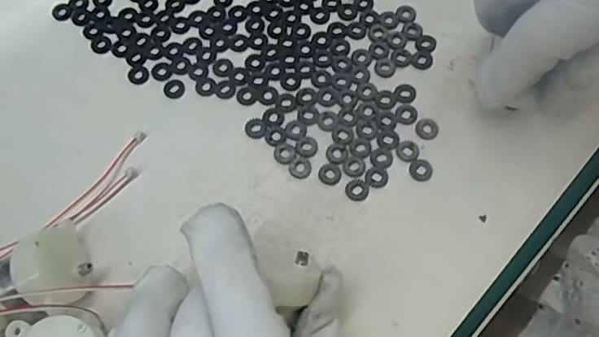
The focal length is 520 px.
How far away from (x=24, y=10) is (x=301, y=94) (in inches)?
6.32

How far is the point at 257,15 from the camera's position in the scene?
0.913 feet

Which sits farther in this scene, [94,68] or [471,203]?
[94,68]

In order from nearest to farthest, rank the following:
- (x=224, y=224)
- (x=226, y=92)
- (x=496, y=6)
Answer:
(x=224, y=224)
(x=496, y=6)
(x=226, y=92)

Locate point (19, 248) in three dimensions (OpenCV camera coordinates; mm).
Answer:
(-110, 31, 203)

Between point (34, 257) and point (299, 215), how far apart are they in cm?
11.0

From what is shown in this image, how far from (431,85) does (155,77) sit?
141 mm

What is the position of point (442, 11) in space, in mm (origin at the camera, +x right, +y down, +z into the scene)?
(76, -83, 276)

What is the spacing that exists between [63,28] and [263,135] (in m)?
0.127

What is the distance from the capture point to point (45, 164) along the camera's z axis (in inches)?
9.88

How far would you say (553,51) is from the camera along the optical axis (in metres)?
0.194

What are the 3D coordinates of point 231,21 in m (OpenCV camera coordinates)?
(-0.036, -0.079, 0.277)

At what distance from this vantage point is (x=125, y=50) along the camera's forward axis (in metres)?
0.274

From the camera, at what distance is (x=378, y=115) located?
10.01 inches

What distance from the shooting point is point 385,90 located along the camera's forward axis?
0.258 meters

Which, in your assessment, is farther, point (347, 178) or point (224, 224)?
point (347, 178)

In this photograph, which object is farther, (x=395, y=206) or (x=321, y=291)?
(x=395, y=206)

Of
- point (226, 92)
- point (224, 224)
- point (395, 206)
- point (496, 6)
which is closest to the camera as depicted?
point (224, 224)

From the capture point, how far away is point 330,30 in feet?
0.897

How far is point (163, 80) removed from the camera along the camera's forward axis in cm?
26.5

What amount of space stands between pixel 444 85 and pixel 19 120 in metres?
0.215

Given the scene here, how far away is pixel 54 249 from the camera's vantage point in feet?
0.697

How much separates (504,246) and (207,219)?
0.130m
